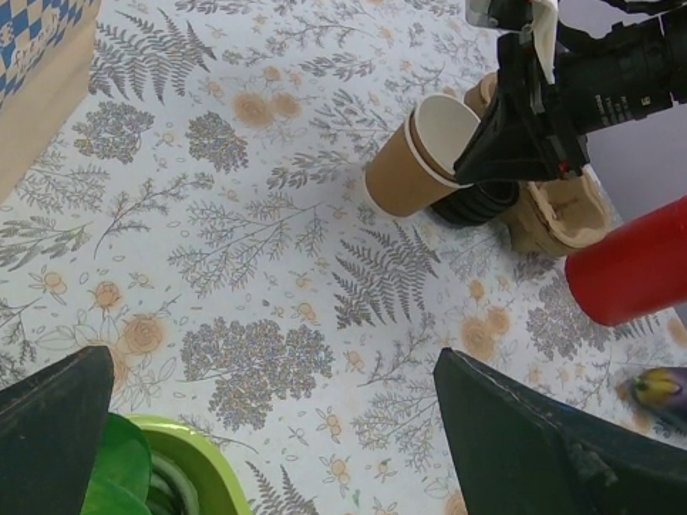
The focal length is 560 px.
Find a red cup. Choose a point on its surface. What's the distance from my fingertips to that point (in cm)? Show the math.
Where the fingertips would meet: at (273, 361), depth ≈ 14.9 cm
Red cup: at (662, 261), depth ≈ 57.1 cm
Forward = object depth - fingertip depth = 57.1 - 14.9 = 42.2 cm
Right of the fingertips ≈ 39.8 cm
Down from the fingertips ≈ -5.2 cm
Straight-line distance = √(forward² + right² + down²) = √(42.2² + 39.8² + (-5.2)²) = 58.2 cm
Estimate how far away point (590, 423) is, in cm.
9.3
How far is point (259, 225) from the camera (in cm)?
48.9
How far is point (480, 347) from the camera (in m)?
0.56
